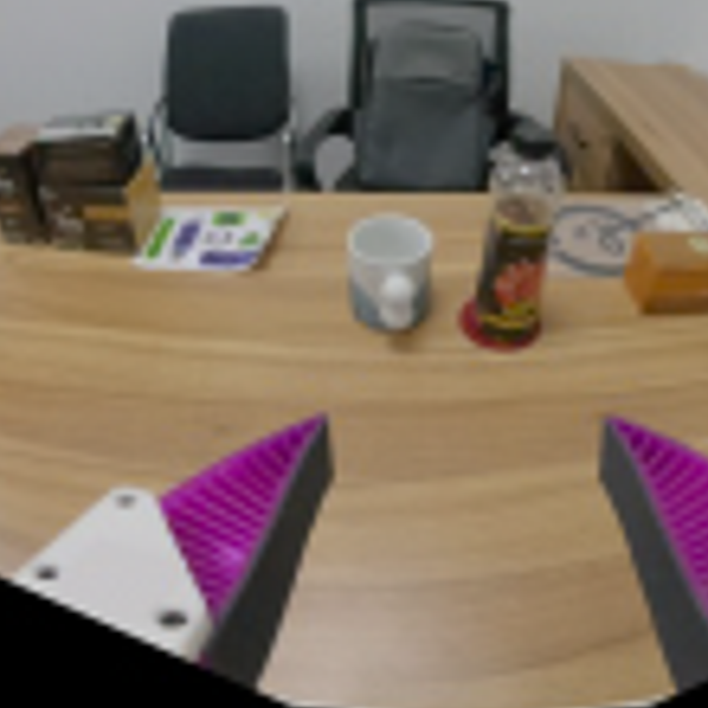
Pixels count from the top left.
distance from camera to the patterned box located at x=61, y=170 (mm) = 625
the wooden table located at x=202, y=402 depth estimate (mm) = 542
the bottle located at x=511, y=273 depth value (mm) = 516
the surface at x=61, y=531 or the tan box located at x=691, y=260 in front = surface at x=61, y=531
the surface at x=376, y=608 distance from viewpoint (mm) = 399
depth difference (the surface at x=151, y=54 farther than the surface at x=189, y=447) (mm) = 1136
